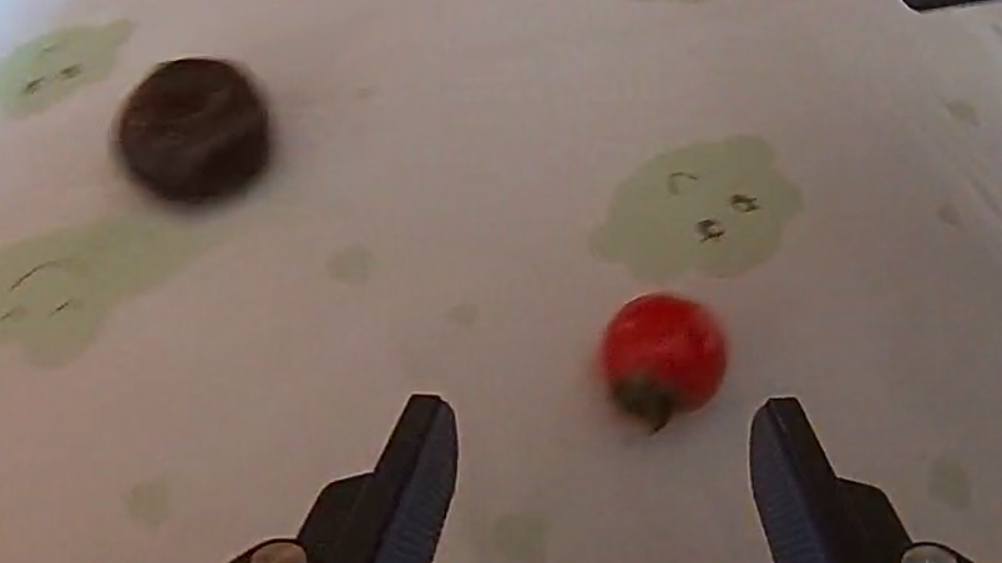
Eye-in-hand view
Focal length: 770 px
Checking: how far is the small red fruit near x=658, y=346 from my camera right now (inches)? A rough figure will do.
about 6 in
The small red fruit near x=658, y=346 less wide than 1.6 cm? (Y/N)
N
